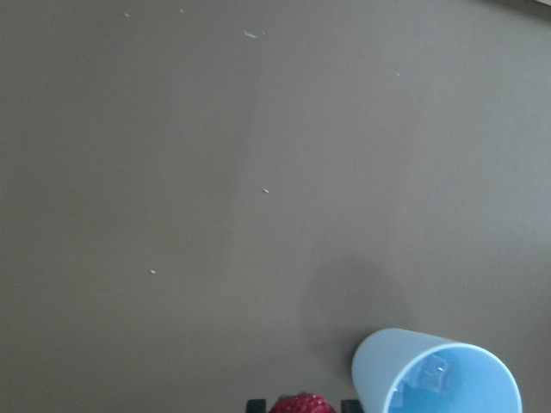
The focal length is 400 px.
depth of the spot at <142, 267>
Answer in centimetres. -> Its depth is about 26.8 centimetres.
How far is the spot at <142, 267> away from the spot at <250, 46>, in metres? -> About 0.173 metres, straight-line.
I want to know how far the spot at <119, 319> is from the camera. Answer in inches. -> Looks like 10.4 inches.
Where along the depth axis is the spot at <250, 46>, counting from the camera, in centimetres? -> That's 28.9 centimetres.
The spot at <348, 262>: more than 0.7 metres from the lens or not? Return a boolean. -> False
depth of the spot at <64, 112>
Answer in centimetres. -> About 26.9 centimetres from the camera.
